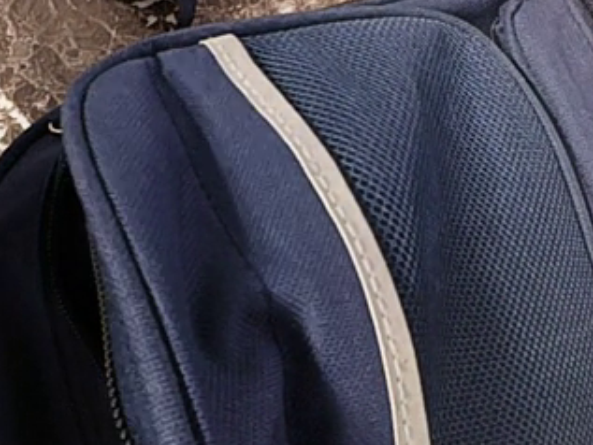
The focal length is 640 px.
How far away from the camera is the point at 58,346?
0.174 m

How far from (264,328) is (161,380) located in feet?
0.144

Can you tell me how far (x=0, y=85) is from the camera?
31.8 centimetres

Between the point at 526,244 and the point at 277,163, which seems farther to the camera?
the point at 526,244

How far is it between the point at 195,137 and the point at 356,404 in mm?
68

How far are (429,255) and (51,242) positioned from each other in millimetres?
106

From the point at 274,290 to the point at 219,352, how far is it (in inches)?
1.39

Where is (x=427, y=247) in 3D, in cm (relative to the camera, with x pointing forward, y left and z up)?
(17.3, -3.6, -0.7)

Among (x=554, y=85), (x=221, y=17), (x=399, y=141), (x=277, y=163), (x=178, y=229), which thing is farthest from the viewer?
(x=221, y=17)

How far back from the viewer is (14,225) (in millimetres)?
178

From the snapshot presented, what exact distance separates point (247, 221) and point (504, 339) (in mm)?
82

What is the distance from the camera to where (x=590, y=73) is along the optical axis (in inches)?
8.23

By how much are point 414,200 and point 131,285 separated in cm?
10.1

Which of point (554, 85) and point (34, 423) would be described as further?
point (554, 85)

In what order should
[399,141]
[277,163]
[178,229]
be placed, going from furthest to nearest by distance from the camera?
[399,141], [277,163], [178,229]

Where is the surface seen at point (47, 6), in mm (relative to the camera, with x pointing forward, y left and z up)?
(335, 140, 125)

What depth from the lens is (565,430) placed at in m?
0.164

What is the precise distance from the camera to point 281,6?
1.089 ft

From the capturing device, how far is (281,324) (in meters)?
0.131

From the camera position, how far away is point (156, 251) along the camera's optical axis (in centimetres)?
9.8

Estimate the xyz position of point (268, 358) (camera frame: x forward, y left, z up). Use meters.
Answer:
(0.120, 0.005, -0.026)

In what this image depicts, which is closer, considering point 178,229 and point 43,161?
point 178,229

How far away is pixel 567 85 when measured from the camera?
8.16 inches
